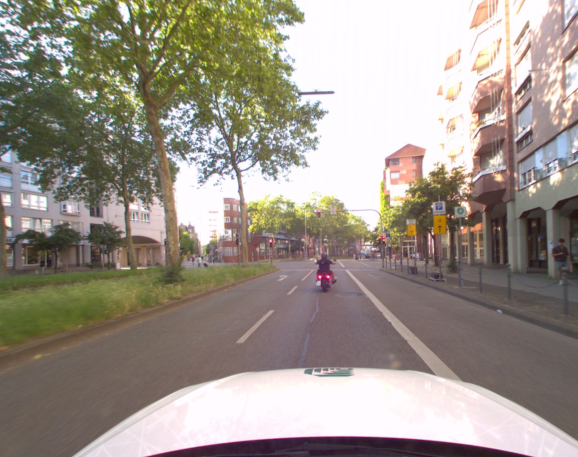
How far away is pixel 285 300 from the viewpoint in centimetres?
994

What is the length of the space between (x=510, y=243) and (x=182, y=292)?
17.7 m

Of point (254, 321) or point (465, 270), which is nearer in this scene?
point (254, 321)

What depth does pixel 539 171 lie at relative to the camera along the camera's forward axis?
1345 cm

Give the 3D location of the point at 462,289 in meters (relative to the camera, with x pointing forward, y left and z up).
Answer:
(10.21, -6.41, -2.21)

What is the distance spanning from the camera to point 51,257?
4069cm

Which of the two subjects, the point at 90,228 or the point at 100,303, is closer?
the point at 100,303

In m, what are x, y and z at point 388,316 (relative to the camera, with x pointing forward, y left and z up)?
(6.86, -2.41, -2.09)

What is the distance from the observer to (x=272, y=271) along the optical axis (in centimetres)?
2429

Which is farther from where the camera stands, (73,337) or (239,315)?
(239,315)

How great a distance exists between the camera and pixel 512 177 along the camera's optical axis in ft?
52.9

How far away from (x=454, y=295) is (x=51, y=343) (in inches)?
419

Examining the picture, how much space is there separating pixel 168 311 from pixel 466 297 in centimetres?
901

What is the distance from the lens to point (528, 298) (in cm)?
770

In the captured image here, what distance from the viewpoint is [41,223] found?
131 ft

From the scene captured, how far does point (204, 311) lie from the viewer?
8.48 metres

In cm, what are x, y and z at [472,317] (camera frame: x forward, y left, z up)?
(635, -426, -202)

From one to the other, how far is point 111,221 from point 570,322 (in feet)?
176

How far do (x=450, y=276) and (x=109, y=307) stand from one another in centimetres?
1525

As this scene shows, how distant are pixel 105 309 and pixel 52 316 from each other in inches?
37.9

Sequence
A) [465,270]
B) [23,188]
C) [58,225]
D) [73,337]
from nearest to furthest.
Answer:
[73,337], [465,270], [23,188], [58,225]

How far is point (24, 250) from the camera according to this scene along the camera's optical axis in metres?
44.5

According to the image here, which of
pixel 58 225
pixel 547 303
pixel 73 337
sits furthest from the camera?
pixel 58 225
